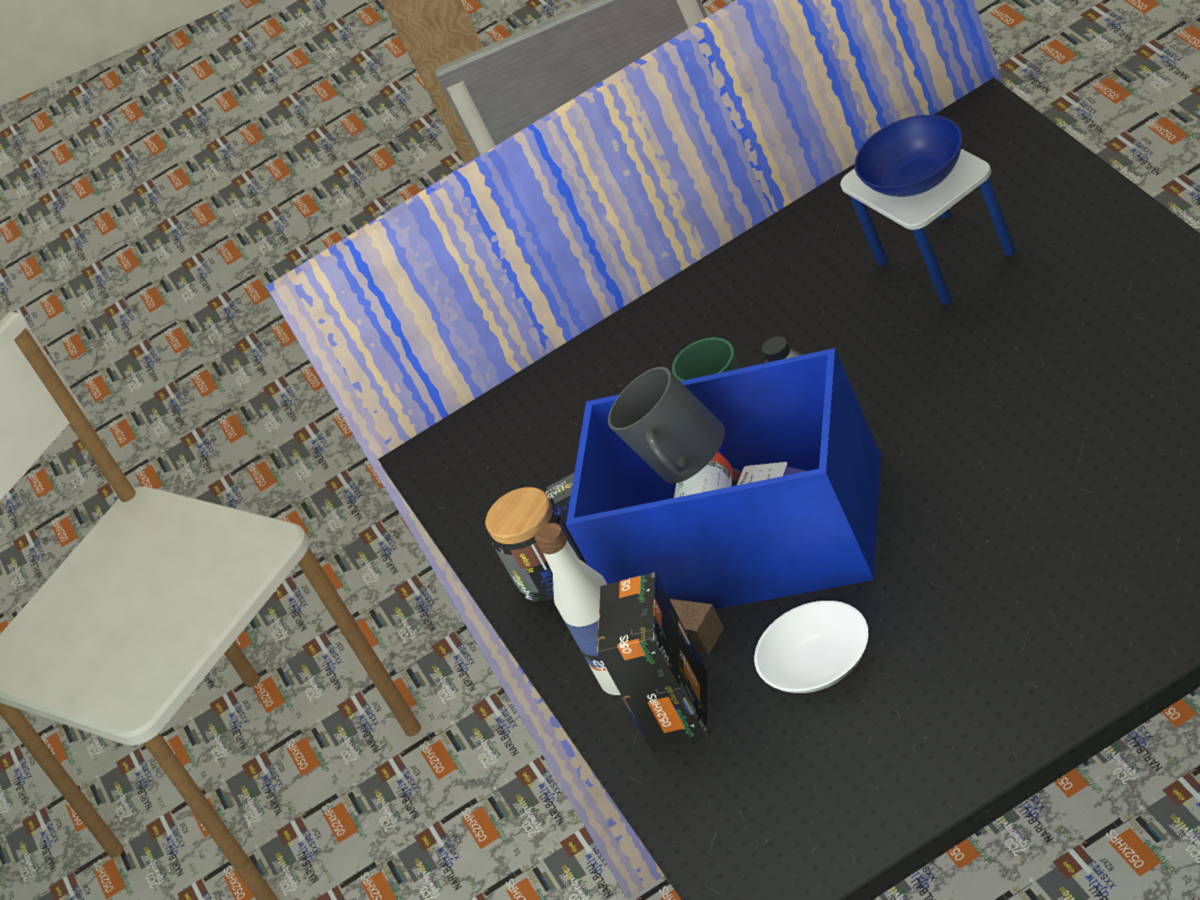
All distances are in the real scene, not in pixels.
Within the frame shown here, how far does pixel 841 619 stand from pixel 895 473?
0.236 metres

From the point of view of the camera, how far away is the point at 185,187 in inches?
242.37

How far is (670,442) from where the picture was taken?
10.378 feet

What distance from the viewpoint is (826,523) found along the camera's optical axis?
310.0 cm

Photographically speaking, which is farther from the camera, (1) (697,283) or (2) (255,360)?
(2) (255,360)

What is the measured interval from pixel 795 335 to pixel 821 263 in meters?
0.131

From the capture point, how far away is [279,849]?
4.571 meters

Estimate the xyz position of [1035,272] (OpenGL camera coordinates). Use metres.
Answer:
(0.521, 0.213, -3.426)

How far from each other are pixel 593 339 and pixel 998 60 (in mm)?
1978

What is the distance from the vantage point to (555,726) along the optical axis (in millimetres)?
3995

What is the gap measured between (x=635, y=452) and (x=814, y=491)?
1.052ft

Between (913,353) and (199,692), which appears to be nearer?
(913,353)

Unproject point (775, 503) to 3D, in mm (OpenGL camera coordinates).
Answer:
(189, -58, -3087)

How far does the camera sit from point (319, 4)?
6518 millimetres

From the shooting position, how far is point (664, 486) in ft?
11.015

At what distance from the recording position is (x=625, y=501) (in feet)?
10.905
